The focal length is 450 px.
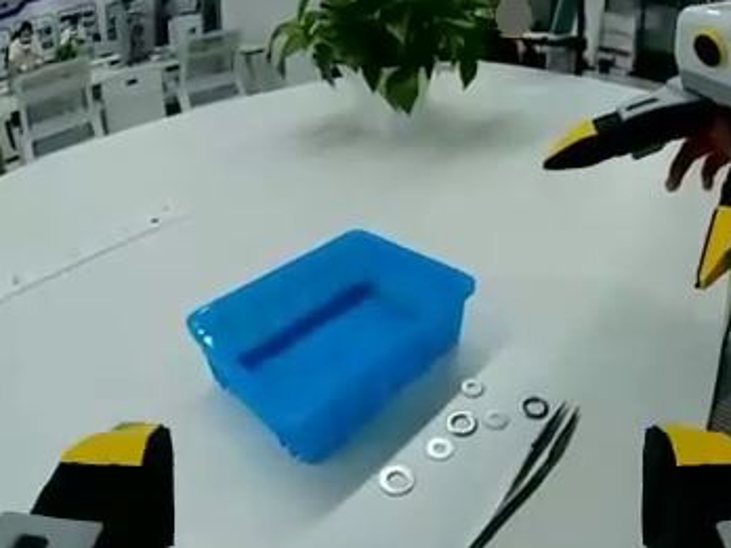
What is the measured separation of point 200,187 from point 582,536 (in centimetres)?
60.2

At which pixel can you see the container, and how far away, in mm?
(337, 334), 337 mm

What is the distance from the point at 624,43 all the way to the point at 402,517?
6174 millimetres

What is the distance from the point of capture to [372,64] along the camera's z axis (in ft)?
2.095

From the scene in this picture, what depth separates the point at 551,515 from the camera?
20.3cm

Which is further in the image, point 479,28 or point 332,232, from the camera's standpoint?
point 479,28

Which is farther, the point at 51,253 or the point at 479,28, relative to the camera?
the point at 479,28

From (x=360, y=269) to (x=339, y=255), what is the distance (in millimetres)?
28

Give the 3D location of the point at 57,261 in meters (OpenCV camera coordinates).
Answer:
(-0.370, -0.006, 0.440)

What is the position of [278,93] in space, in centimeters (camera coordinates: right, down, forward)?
(-25.6, -50.7, 117.3)

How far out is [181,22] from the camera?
3.002 m

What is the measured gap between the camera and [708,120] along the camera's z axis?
0.745 feet

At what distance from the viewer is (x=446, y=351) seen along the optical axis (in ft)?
1.044

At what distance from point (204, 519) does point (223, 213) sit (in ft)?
1.289

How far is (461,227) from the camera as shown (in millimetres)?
477

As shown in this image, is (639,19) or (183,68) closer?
(183,68)

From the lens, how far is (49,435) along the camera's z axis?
24.5cm

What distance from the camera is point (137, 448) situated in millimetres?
89
